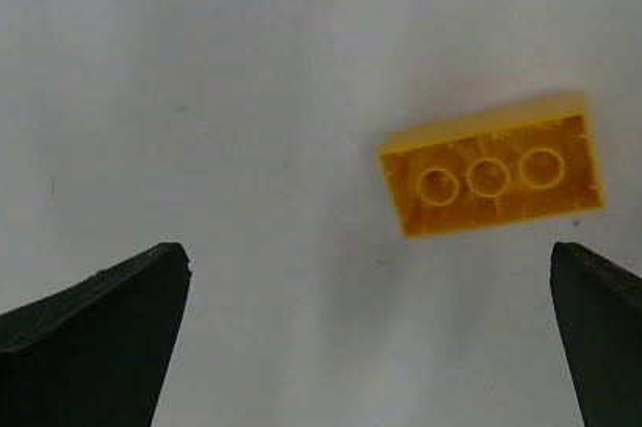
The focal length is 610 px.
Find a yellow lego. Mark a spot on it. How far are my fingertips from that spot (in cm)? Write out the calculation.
Where the fingertips would meet: at (364, 256), depth ~ 14.9 cm
Yellow lego: at (511, 165), depth ~ 18.5 cm
Forward = object depth - fingertip depth = 18.5 - 14.9 = 3.6 cm
Right of the fingertips ~ 4.3 cm
Down from the fingertips ~ -2.4 cm
Total distance = sqrt(forward**2 + right**2 + down**2) = sqrt(3.6**2 + 4.3**2 + (-2.4)**2) = 6.1 cm
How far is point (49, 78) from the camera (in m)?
0.238
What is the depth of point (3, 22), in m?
0.232
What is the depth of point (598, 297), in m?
0.117
